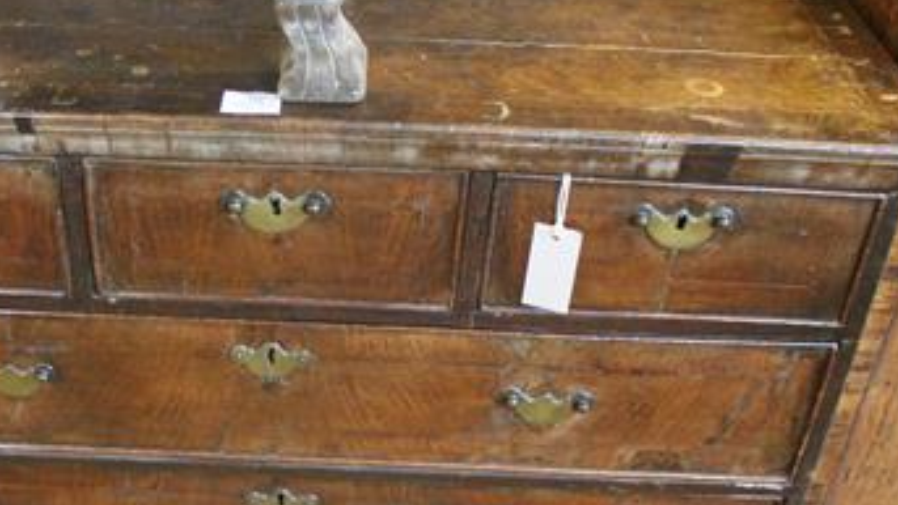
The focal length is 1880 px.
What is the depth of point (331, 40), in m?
1.39
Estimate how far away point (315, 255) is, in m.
1.46
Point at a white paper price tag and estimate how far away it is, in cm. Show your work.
Location: (553, 260)
Edge pixels: (545, 307), (566, 176)
Apparent size = √((566 − 545)² + (307 − 176)²) = 133 px
Physical size ≈ 10.2 cm
Depth = focal length × physical size / apparent size = 1880 × 10.2 / 133 = 144.2 cm
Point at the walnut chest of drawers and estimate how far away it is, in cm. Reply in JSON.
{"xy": [299, 344], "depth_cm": 151.2}
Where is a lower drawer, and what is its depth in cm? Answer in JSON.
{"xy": [284, 391], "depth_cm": 154.2}
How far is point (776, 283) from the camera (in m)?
1.46
